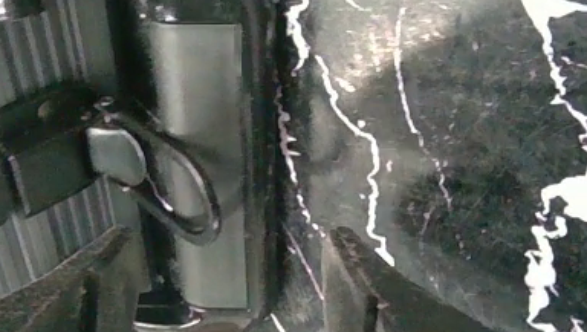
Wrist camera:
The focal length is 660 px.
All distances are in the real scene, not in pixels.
### How much distance lies between the spot at pixel (341,228) and the spot at pixel (506,331), point to point?
4.2 centimetres or so.

### From where this photo was taken, how far away is the spot at pixel (341,228)?
15.0 centimetres, roughly.

### Distance of the spot at pixel (213,178) from camera < 20 centimetres? Yes or no?
Yes.

